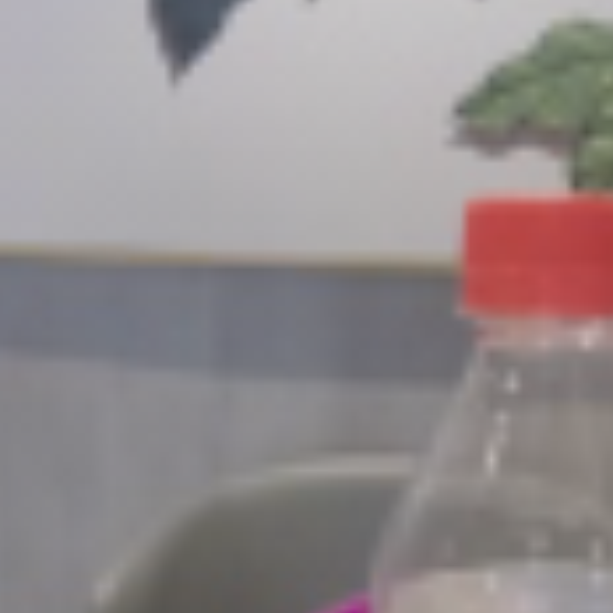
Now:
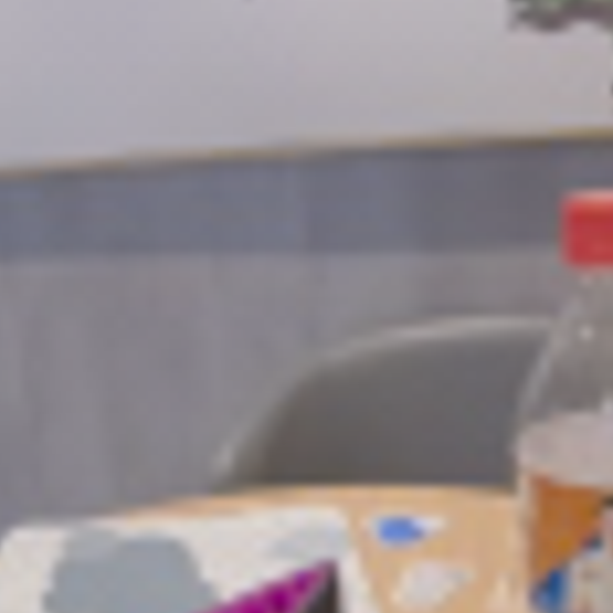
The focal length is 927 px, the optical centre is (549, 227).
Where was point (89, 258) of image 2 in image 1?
out of view
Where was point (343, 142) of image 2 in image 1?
[263, 255]
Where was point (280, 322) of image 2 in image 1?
[182, 443]
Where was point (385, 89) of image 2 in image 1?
[312, 202]
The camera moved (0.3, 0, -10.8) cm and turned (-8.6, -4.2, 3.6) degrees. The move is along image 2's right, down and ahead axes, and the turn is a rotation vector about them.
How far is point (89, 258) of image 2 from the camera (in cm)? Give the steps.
Match in image 1: out of view, so can't triangulate
Depth by eye ≈ 148.4 cm
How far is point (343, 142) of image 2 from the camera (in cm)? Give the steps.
Match in image 1: (263, 255)
Lens distortion: too large to triangulate
Depth by eye ≈ 138.9 cm
